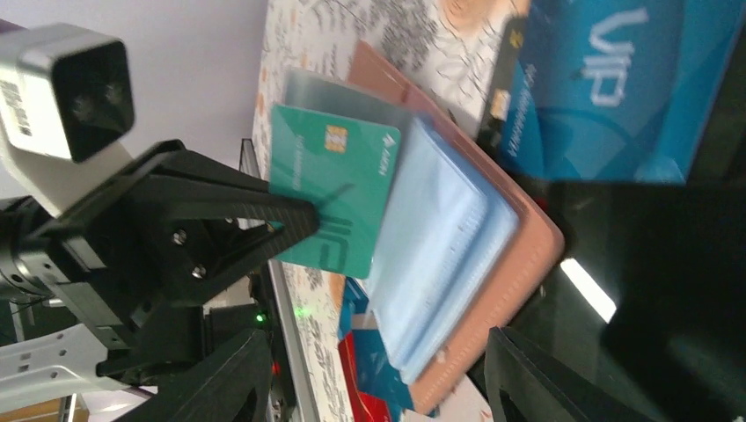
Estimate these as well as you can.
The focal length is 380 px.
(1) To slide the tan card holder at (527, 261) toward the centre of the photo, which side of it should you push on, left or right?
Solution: right
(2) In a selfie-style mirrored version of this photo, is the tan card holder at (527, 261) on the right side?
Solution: no
